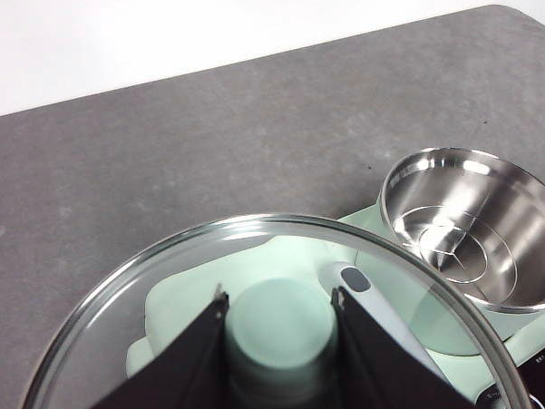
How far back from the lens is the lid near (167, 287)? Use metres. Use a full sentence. The camera is separated from the lid near (167, 287) by 0.179 metres.
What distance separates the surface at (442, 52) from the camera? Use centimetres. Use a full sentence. The estimated depth of the surface at (442, 52) from the camera is 74.5 centimetres.
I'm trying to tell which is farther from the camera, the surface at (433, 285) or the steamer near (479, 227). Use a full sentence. Between the surface at (433, 285) and the steamer near (479, 227), the greater distance from the camera belongs to the steamer near (479, 227).
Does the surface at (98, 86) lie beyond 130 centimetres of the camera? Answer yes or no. no
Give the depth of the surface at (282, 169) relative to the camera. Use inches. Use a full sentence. The surface at (282, 169) appears at a camera distance of 21.0 inches.
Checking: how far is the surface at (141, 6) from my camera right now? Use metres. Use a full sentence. The z-distance from the camera to the surface at (141, 6) is 0.546 metres.
